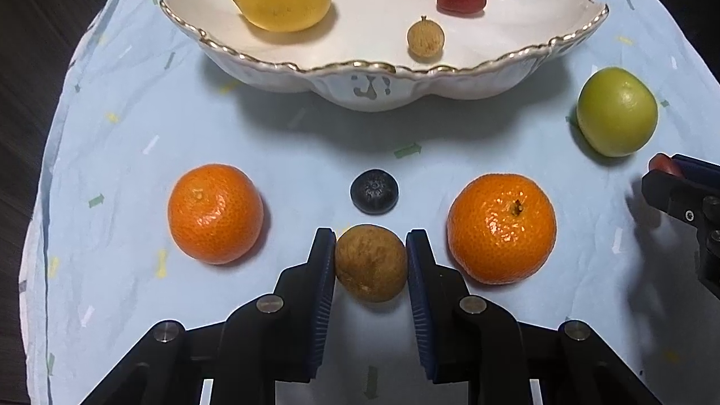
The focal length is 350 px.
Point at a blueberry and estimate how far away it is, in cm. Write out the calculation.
Position in the image: (374, 191)
Edges: (358, 176), (391, 209)
Apparent size = √((391 - 358)² + (209 - 176)²) = 47 px
Actual size ≈ 2.1 cm
Depth = focal length × actual size / apparent size = 350 × 2.1 / 47 = 15.6 cm
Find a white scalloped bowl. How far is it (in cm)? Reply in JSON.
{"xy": [369, 89], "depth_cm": 12.9}
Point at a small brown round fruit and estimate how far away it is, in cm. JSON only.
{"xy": [370, 263], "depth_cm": 10.9}
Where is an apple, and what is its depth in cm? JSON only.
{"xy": [616, 111], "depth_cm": 14.1}
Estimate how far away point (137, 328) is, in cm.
13.0
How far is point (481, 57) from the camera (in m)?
0.196
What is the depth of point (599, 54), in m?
0.203
